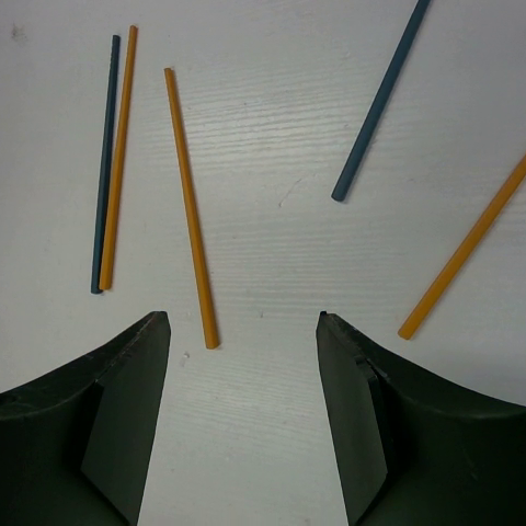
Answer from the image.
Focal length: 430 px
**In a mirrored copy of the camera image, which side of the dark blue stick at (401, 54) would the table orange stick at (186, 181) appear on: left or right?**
Right

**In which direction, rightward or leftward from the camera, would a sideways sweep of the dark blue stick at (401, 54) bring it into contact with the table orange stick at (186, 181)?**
Leftward

